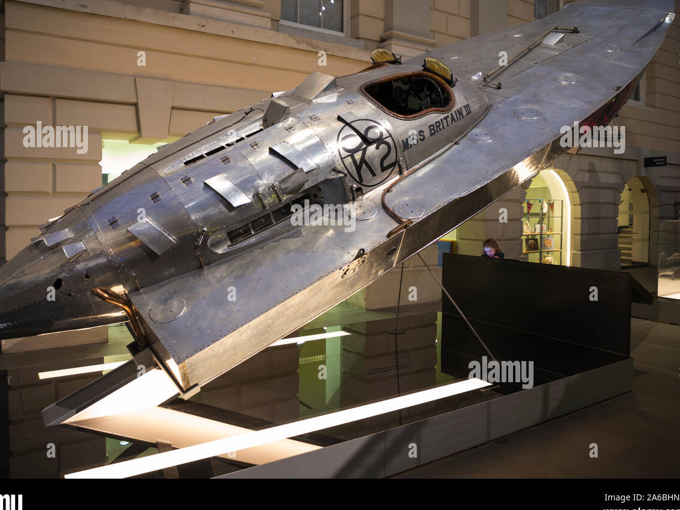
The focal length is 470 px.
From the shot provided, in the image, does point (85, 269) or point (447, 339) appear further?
point (447, 339)

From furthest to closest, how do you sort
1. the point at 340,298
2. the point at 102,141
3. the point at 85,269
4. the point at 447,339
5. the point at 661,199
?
the point at 661,199 > the point at 102,141 > the point at 447,339 > the point at 340,298 > the point at 85,269

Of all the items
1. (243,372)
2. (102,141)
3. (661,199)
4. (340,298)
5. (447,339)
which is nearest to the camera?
(340,298)

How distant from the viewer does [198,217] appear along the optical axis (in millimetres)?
3021

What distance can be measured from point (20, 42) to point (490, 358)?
6978mm

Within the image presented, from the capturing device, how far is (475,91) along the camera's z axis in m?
4.56

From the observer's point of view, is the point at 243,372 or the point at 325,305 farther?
the point at 243,372

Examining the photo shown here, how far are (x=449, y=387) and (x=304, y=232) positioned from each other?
1.93 metres

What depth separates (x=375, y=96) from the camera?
4.46m

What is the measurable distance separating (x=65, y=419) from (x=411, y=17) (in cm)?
921

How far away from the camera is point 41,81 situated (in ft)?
19.6

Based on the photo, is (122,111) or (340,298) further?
(122,111)

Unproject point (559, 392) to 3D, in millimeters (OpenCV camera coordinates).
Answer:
(1943, 1218, 4237)

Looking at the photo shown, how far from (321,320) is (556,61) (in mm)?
5094

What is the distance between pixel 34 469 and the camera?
2.81 meters

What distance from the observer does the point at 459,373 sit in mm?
4514

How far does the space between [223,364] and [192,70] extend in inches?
221

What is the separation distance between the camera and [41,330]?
288cm

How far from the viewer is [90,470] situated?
2784mm

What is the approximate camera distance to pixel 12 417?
3487 millimetres

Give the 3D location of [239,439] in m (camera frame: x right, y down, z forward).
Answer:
(-0.67, 1.22, 3.10)

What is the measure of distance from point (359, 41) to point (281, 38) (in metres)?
1.94

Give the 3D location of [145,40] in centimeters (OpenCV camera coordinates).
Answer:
(-285, -315, 666)
